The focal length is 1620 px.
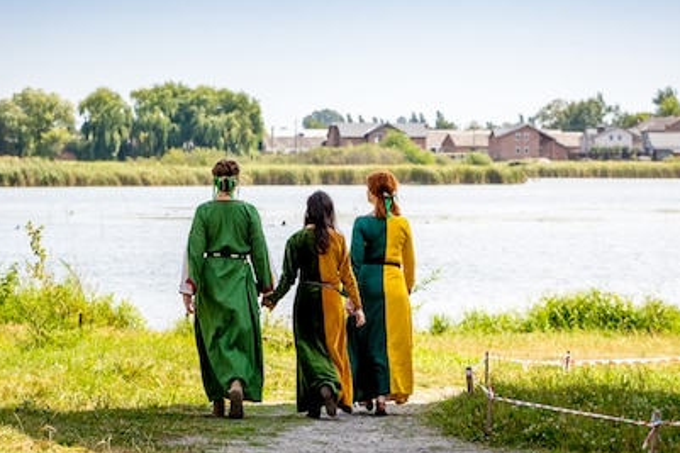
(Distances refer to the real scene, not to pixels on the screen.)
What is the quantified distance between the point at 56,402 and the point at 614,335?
11852mm

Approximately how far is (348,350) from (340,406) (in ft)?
1.54

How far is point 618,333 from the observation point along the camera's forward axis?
2346cm

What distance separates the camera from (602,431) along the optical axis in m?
11.1

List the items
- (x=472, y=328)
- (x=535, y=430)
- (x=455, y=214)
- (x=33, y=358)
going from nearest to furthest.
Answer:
(x=535, y=430) < (x=33, y=358) < (x=472, y=328) < (x=455, y=214)

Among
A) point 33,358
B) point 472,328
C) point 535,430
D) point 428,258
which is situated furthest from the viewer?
point 428,258

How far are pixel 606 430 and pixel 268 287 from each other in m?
3.22

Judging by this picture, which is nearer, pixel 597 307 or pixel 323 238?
pixel 323 238

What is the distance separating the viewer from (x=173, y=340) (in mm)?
18258

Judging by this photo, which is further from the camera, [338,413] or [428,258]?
[428,258]

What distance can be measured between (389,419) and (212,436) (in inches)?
69.8

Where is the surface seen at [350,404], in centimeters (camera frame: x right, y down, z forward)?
(8, 144, 1305)

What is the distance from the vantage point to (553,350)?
20.1 m

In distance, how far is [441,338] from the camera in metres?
22.0

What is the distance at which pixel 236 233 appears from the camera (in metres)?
12.9

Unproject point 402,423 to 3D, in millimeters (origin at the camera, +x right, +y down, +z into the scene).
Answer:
(494, 1549, 12722)

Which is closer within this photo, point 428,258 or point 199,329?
point 199,329

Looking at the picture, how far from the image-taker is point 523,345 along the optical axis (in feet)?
68.4

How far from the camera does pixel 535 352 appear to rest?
781 inches

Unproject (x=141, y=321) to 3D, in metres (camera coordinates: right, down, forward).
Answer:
(-2.80, 1.34, 23.02)

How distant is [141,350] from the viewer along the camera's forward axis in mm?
16733

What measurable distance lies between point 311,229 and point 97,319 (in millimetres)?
9140

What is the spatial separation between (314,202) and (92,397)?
8.25ft
